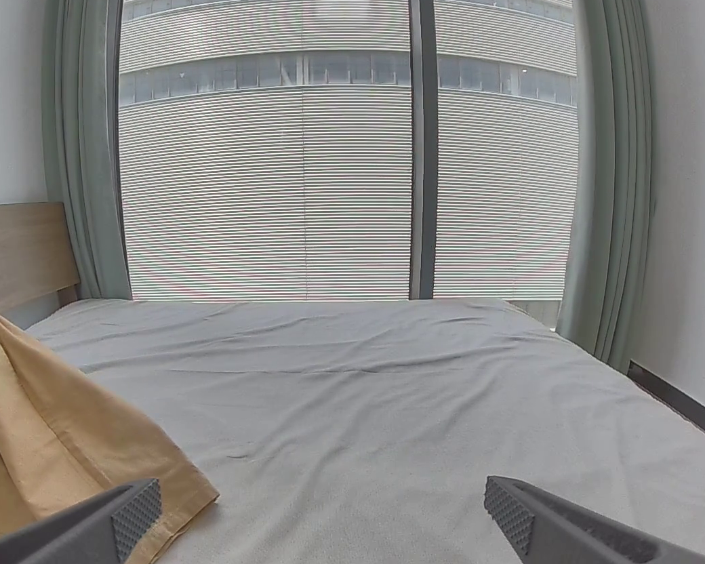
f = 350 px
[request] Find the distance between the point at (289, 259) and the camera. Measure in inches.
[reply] 62.1 in
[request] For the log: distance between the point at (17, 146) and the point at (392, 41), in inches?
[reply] 67.5 in
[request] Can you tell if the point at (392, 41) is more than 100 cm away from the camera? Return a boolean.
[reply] True
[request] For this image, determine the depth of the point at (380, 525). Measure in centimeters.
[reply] 38.0 cm
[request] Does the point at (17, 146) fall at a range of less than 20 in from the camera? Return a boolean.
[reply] False
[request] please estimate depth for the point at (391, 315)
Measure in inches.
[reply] 50.1 in
